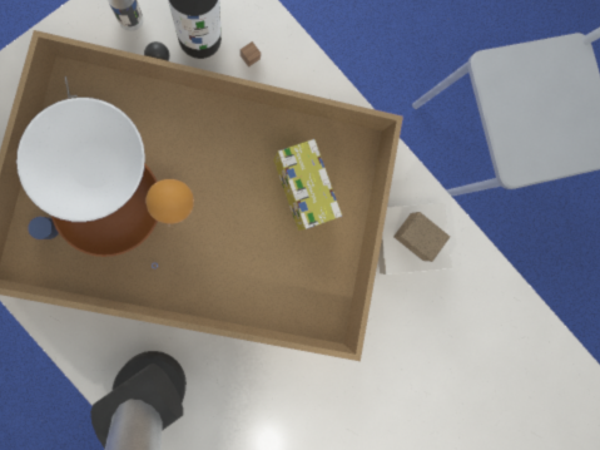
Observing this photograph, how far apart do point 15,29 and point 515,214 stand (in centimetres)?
210.1

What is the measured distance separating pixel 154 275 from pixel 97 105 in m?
0.28

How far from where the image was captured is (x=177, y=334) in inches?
29.23

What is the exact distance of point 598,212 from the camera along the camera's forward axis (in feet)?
6.37

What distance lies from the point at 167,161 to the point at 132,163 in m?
0.08

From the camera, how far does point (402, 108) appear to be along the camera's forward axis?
182.5 cm

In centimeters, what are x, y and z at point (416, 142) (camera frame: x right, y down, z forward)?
(47.4, -34.0, 182.8)

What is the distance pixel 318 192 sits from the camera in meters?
0.71

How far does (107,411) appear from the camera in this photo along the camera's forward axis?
0.59 metres

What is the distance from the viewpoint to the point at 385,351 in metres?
0.80

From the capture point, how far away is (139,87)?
74.4 cm

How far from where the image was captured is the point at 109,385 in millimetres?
723

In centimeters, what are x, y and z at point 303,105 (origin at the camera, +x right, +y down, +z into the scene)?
(0.6, -20.3, 74.9)

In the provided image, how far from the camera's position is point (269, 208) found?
2.530 feet

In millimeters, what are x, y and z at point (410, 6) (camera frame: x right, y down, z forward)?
(463, -917, 1848)

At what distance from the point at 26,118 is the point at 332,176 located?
0.51 m
